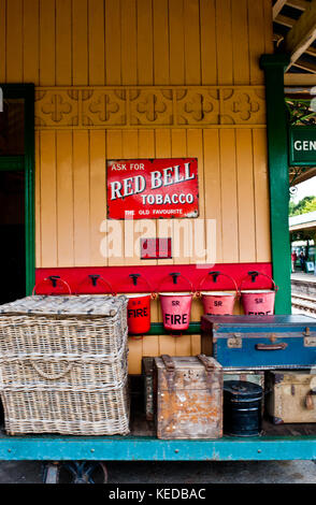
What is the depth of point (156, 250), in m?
3.94
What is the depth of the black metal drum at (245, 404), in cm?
289.3
